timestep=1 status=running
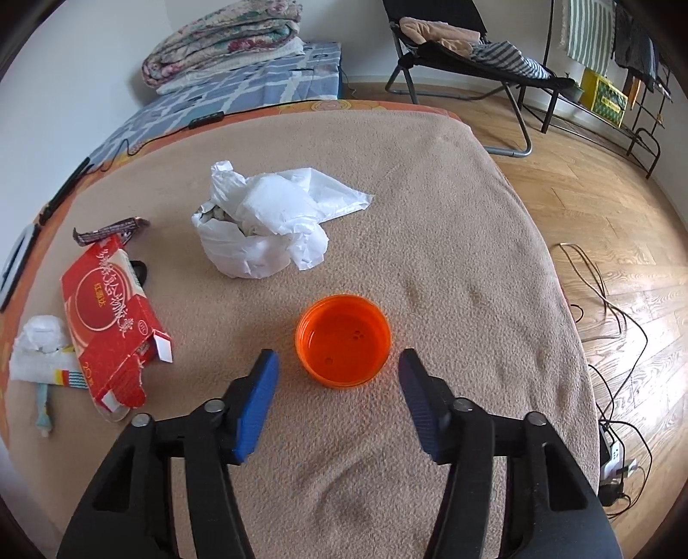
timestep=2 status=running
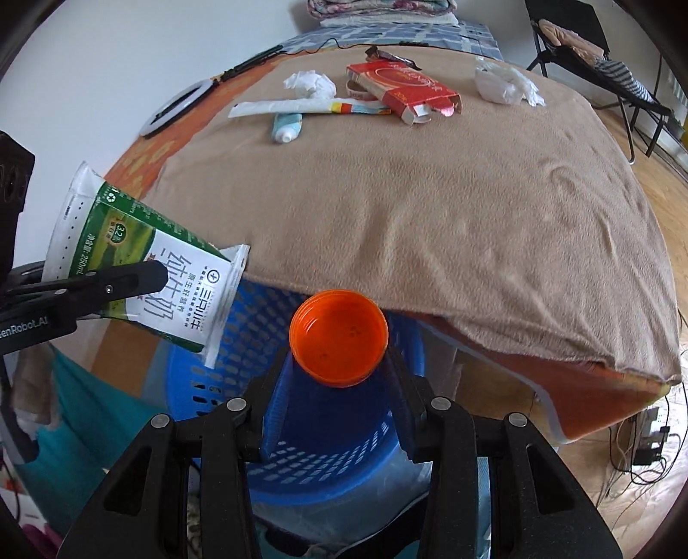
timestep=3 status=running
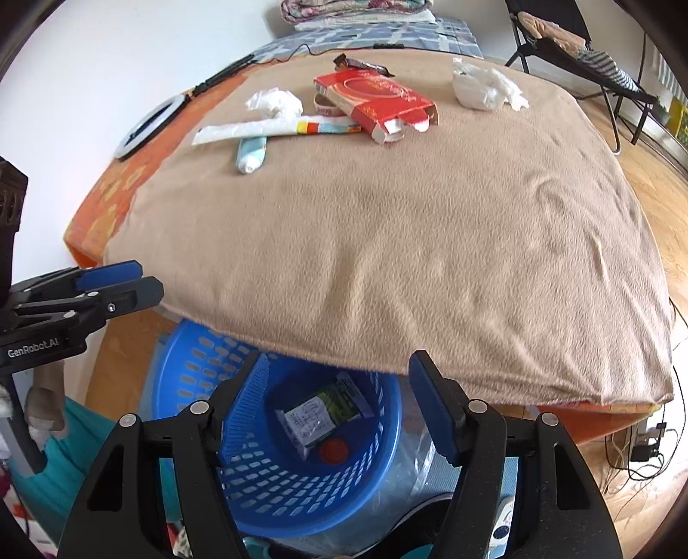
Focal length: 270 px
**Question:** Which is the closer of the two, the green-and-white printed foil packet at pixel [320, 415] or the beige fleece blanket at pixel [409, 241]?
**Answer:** Comparing how far the green-and-white printed foil packet at pixel [320, 415] and the beige fleece blanket at pixel [409, 241] are from the camera, the nearer is the beige fleece blanket.

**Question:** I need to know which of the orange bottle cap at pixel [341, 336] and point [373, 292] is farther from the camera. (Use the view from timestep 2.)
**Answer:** When the orange bottle cap at pixel [341, 336] and point [373, 292] are compared by camera distance, the farther is point [373, 292].

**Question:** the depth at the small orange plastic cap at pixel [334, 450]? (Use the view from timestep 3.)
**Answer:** Looking through the camera, the small orange plastic cap at pixel [334, 450] is about 36.1 cm away.

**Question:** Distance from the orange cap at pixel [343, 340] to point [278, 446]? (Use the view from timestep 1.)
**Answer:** distance from point [278, 446] to the orange cap at pixel [343, 340] is roughly 6.7 cm

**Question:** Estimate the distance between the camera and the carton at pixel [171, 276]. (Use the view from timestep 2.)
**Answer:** From where the picture was taken, the carton at pixel [171, 276] is about 13.7 cm away.

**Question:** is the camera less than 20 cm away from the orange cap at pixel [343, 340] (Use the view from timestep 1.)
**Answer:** yes

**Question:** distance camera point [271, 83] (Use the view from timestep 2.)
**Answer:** Point [271, 83] has a depth from the camera of 37.4 cm.

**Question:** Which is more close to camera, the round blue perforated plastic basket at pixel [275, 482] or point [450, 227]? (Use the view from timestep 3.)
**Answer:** The round blue perforated plastic basket at pixel [275, 482] and point [450, 227] differ in depth, and the closer of them is point [450, 227].

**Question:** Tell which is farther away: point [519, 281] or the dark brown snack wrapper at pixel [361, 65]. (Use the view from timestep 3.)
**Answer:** Checking point [519, 281] against the dark brown snack wrapper at pixel [361, 65], the farther from the camera turns out to be the dark brown snack wrapper at pixel [361, 65].

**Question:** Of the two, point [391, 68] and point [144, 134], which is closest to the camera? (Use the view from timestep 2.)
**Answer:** Of point [391, 68] and point [144, 134], the one in front from the camera's view is point [391, 68].

